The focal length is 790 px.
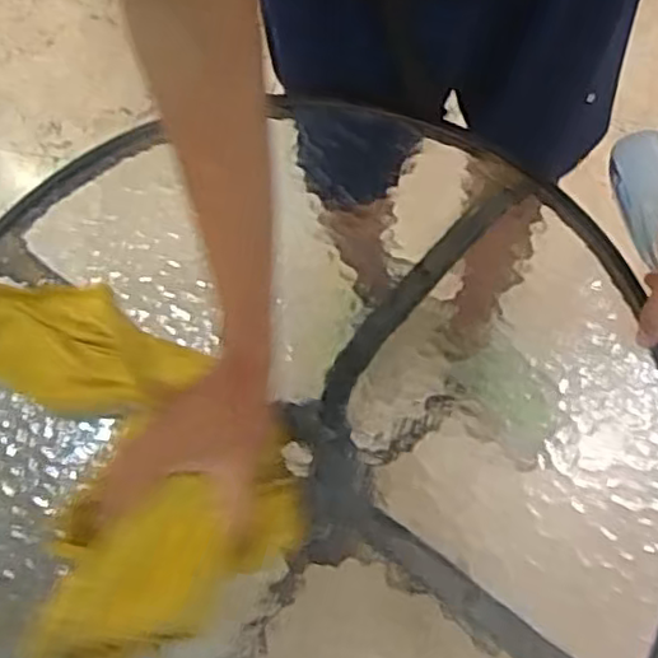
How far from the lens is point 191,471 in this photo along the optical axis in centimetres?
49.5

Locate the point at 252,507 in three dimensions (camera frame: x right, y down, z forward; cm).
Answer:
(-4.7, 11.0, 49.9)

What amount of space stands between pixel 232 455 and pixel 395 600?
156 mm

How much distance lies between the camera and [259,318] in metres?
0.505

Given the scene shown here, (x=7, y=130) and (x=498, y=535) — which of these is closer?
(x=498, y=535)

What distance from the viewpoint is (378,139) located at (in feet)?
2.274

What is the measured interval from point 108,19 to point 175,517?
4.385ft

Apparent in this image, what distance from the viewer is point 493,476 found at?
551 mm

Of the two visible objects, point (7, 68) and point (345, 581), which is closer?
point (345, 581)

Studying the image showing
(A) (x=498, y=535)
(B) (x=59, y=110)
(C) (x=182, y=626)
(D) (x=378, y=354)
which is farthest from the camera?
(B) (x=59, y=110)

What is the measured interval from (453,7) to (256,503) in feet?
1.226

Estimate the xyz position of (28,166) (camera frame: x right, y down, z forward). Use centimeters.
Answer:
(-55.1, -30.1, 148.7)

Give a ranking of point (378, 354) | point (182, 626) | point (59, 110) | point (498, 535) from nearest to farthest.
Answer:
point (182, 626)
point (498, 535)
point (378, 354)
point (59, 110)

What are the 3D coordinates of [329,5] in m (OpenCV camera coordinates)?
(0.000, -0.222, 0.536)

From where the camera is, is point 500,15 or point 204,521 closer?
point 204,521

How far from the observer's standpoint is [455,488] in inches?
21.72

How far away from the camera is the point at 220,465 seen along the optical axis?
0.494 m

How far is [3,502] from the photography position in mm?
573

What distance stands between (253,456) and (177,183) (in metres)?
0.263

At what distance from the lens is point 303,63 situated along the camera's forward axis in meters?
0.587

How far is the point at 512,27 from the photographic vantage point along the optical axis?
0.598 metres

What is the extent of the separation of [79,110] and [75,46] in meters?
0.149

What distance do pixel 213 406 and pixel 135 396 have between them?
0.076m
